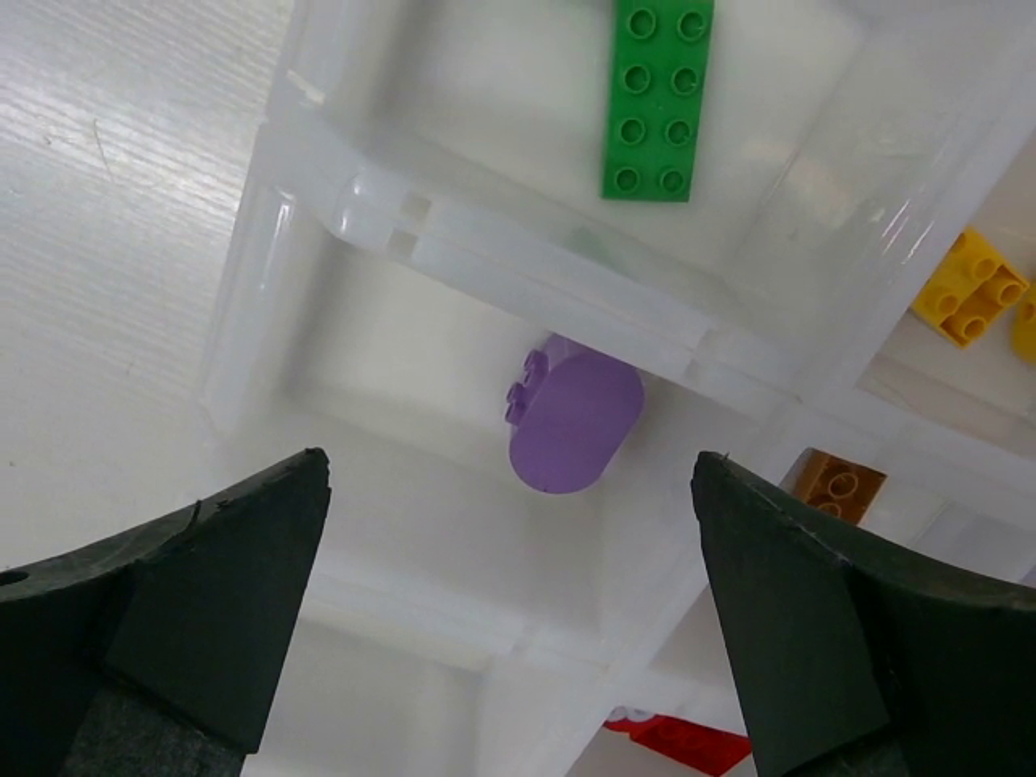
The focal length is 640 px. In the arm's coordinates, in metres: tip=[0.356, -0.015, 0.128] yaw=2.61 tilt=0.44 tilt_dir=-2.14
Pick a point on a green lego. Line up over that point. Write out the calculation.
Green lego: pixel (656, 97)
Spot straight below the gripper: (515, 310)
Error right in the image ≈ 0.049 m
Error up in the image ≈ 0.077 m
Image right, in the arm's axes = (cos(yaw), sin(yaw)) = (cos(2.61), sin(2.61)) = (-0.862, 0.507)
Image up, in the arm's axes = (-sin(yaw), cos(yaw)) = (-0.507, -0.862)
Move = error right × image right + error up × image up = 0.049 × (-0.862, 0.507) + 0.077 × (-0.507, -0.862) = (-0.081, -0.042) m
New position = tip + move = (0.356, -0.015) + (-0.081, -0.042) = (0.275, -0.057) m
Length of the move = √((-0.081)² + (-0.042)²) = 0.091 m
Already lined up (within 0.02 m)? 0.091 ≥ 0.02, so no
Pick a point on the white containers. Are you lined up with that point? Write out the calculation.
White containers: pixel (486, 267)
Spot straight below the gripper: (515, 310)
Error right in the image ≈ -0.006 m
Error up in the image ≈ 0.036 m
Image right, in the arm's axes = (cos(yaw), sin(yaw)) = (cos(2.61), sin(2.61)) = (-0.862, 0.507)
Image up, in the arm's axes = (-sin(yaw), cos(yaw)) = (-0.507, -0.862)
Move = error right × image right + error up × image up = -0.006 × (-0.862, 0.507) + 0.036 × (-0.507, -0.862) = (-0.013, -0.034) m
New position = tip + move = (0.356, -0.015) + (-0.013, -0.034) = (0.343, -0.049) m
Length of the move = √((-0.013)² + (-0.034)²) = 0.036 m
Lined up (within 0.02 m)? 0.036 ≥ 0.02, so no
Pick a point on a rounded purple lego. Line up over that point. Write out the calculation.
Rounded purple lego: pixel (575, 418)
Spot straight below the gripper: (515, 310)
Error right in the image ≈ 0.022 m
Error up in the image ≈ -0.032 m
Image right, in the arm's axes = (cos(yaw), sin(yaw)) = (cos(2.61), sin(2.61)) = (-0.862, 0.507)
Image up, in the arm's axes = (-sin(yaw), cos(yaw)) = (-0.507, -0.862)
Move = error right × image right + error up × image up = 0.022 × (-0.862, 0.507) + (-0.032) × (-0.507, -0.862) = (-0.003, 0.039) m
New position = tip + move = (0.356, -0.015) + (-0.003, 0.039) = (0.353, 0.024) m
Length of the move = √((-0.003)² + 0.039²) = 0.039 m
Already lined up (within 0.02 m)? 0.039 ≥ 0.02, so no
